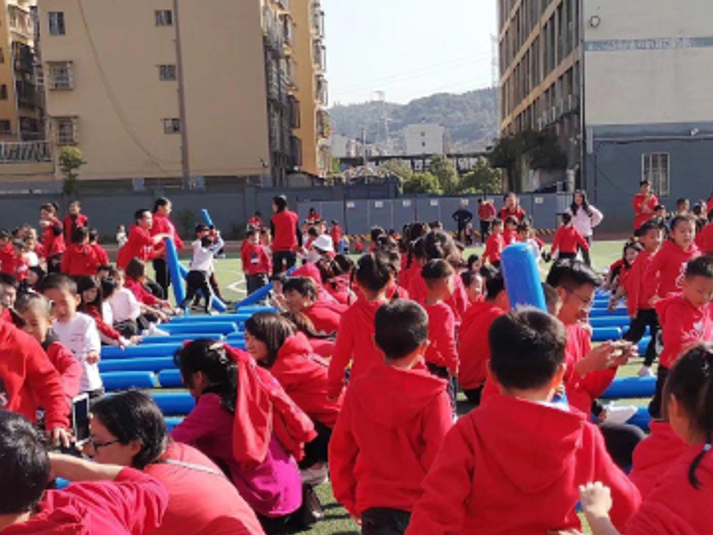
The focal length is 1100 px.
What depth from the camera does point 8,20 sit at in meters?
71.7

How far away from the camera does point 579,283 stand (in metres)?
5.78

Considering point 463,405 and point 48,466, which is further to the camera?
point 463,405

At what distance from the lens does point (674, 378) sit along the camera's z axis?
262 centimetres

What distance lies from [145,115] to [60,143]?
3.79 metres

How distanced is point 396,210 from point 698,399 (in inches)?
1289

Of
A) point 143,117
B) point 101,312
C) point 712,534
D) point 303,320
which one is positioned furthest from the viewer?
point 143,117

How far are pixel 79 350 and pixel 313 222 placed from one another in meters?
15.2

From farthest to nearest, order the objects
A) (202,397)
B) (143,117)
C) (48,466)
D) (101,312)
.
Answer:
(143,117)
(101,312)
(202,397)
(48,466)

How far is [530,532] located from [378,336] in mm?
1439

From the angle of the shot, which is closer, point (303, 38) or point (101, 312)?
point (101, 312)

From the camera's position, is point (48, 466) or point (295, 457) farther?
point (295, 457)

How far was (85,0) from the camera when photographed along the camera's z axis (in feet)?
156

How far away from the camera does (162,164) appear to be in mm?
48061

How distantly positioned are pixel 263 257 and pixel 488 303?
43.9ft

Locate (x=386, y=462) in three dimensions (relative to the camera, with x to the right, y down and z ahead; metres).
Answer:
(0.12, 0.79, 4.41)

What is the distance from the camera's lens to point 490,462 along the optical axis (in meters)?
3.15

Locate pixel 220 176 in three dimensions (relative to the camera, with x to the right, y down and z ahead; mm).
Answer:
(-5708, -3754, 47974)

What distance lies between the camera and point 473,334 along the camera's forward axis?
24.2ft

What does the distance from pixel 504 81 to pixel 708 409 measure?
232 feet

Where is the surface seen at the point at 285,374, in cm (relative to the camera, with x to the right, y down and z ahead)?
(-44, 66, 683)

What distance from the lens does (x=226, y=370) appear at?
212 inches

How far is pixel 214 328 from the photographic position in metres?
14.9
